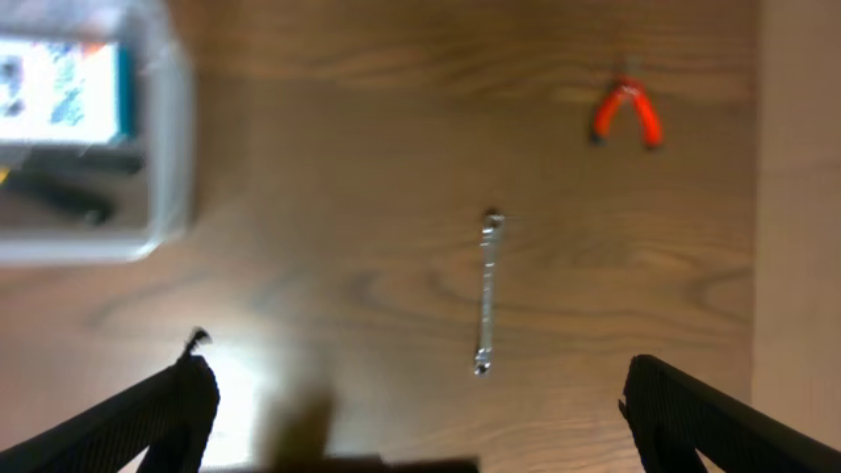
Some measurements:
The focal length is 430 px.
### how far ahead of the gripper tips is the small silver wrench at x=492, y=229 along its axis
Measure in cm. Use a full sentence.
The forward offset of the small silver wrench at x=492, y=229 from the gripper's fingertips along the approach axis is 33.3cm.

### To get my fingers lined up with the small silver wrench at x=492, y=229, which way and how far do I move sideways, in cm? Use a full sentence.
Relative to the jaws, the side-to-side position of the small silver wrench at x=492, y=229 is 7.6cm to the right.

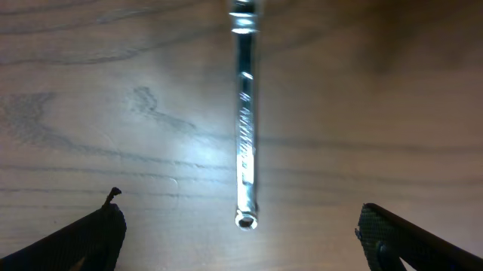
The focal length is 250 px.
### how far ahead of the gripper tips is the silver wrench at x=245, y=12 along its axis
Measure in cm. Use a full sentence.
The forward offset of the silver wrench at x=245, y=12 from the gripper's fingertips along the approach axis is 5.1cm.

### To get my fingers lined up with the silver wrench at x=245, y=12, which way and how far do I move sideways, in cm? Use a full sentence.
Relative to the jaws, the side-to-side position of the silver wrench at x=245, y=12 is 0.3cm to the right.

